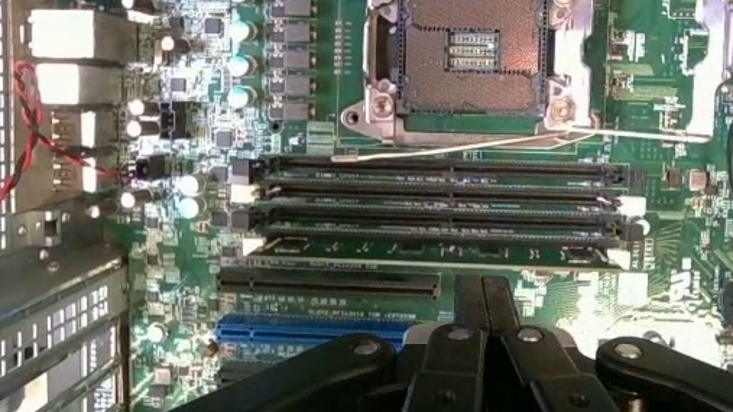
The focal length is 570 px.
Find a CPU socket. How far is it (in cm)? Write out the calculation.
Pixel: (469, 54)
Edge pixels: (364, 47), (581, 51)
Size in pixels = sqrt((581 - 364)**2 + (51 - 47)**2) = 217 px
Physical size ~ 8.4 cm
Distance from the camera = focal length * physical size / size in pixels = 570 * 8.4 / 217 = 22.1 cm
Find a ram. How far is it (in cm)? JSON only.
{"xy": [440, 243], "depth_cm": 22.8}
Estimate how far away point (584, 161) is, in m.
0.226
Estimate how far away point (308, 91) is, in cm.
22.4
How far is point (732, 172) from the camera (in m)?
0.213
